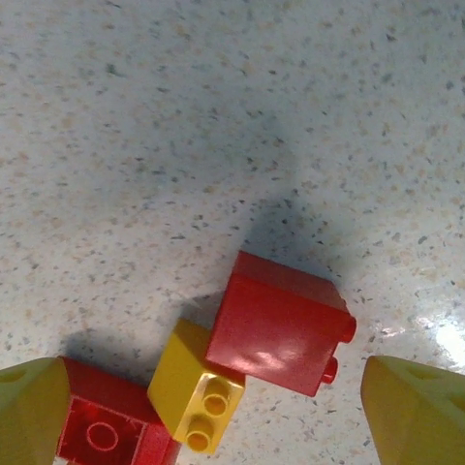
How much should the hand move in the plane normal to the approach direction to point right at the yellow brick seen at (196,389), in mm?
6 millimeters to the left, 33 millimeters down
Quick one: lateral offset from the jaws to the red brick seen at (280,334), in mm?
21 millimeters to the right
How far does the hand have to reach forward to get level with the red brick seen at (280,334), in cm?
3 centimeters
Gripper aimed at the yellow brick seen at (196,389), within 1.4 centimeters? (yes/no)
No
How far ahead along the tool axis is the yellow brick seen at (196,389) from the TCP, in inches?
1 inch
